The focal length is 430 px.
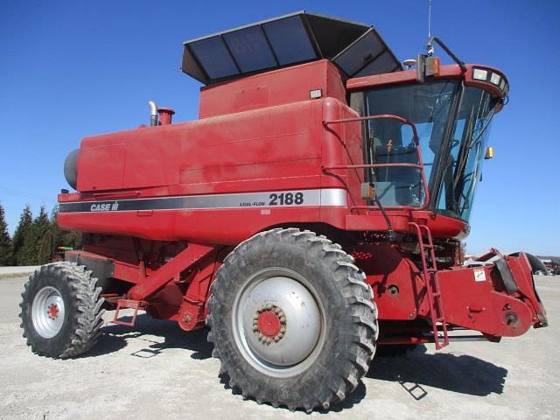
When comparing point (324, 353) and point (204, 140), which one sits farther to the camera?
point (204, 140)

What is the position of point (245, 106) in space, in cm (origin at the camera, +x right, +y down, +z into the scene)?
(-46, -137, 573)

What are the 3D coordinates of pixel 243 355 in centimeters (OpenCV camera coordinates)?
(-35, 142, 424)

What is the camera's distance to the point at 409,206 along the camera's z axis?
4.66m

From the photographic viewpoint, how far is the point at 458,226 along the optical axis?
16.1ft

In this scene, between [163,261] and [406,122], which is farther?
[163,261]

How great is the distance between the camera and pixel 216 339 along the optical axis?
4.40 metres

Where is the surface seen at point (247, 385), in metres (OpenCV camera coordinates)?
(-0.31, 1.64, 4.07)

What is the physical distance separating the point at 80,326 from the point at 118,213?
160cm

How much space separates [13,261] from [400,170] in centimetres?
3410

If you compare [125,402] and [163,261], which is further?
[163,261]

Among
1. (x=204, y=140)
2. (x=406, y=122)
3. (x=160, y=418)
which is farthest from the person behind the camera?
(x=204, y=140)

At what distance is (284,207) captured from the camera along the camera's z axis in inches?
184

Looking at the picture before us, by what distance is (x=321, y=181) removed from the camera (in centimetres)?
449

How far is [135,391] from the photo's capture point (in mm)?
4270

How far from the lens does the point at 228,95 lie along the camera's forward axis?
19.5ft

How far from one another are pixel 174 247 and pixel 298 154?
8.03 ft

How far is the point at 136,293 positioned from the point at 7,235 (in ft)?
103

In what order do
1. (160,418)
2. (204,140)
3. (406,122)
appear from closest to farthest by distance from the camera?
1. (160,418)
2. (406,122)
3. (204,140)

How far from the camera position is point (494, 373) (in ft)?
17.8

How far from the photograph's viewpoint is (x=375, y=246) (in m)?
4.63

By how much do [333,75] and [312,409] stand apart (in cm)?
374

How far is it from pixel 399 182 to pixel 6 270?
2564 cm
